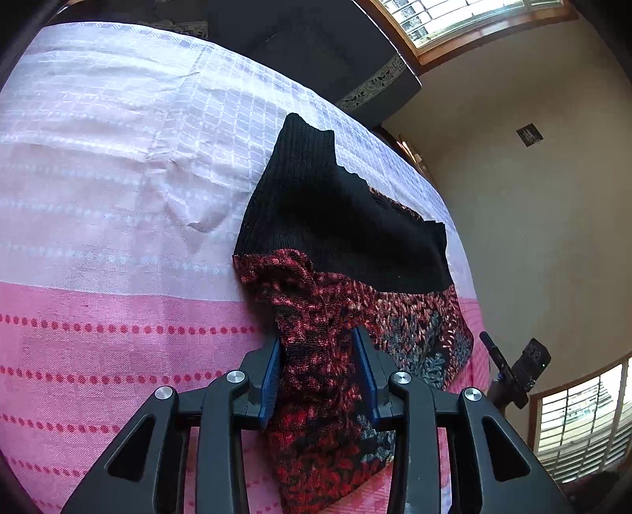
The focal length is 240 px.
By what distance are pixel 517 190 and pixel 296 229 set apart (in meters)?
1.860

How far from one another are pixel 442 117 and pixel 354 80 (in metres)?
0.979

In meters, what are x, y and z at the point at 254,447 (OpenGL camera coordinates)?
(-0.030, -0.086, -0.091)

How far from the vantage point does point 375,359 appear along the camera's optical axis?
0.092 metres

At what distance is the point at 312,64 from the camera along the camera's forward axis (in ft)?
2.371

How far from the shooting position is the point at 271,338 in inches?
4.18

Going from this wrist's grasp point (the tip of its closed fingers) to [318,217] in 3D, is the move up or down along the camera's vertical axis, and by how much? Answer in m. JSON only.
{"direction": "up", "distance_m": 0.067}

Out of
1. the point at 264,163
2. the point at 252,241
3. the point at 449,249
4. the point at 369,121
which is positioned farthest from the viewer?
the point at 369,121

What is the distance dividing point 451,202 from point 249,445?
1.902 metres

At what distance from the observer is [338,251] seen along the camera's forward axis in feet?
0.555

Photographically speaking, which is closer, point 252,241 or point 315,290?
point 252,241

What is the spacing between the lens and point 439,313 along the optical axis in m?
0.264

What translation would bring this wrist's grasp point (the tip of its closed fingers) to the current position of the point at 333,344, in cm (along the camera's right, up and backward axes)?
(1.0, -1.1, -0.8)

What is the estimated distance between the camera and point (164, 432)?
4.7cm

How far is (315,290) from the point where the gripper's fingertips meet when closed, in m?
0.023

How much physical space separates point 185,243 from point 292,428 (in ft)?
0.332

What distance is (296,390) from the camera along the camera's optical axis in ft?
0.344

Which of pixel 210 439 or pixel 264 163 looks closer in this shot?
pixel 210 439

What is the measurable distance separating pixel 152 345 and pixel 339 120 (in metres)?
0.347

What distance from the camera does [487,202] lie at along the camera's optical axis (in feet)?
4.533

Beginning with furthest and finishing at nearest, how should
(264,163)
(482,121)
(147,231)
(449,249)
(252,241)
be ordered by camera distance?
(482,121) > (449,249) > (264,163) > (252,241) > (147,231)

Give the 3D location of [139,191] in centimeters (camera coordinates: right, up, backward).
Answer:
(-8.7, 3.7, -9.2)

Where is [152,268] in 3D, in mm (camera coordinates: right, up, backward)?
(-72, 0, -89)

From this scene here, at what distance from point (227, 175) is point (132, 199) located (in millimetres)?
62

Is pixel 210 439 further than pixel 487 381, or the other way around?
pixel 487 381

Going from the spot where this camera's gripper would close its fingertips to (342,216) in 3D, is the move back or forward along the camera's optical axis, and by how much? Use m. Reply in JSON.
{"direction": "forward", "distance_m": 0.041}

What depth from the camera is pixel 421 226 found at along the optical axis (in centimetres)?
34.5
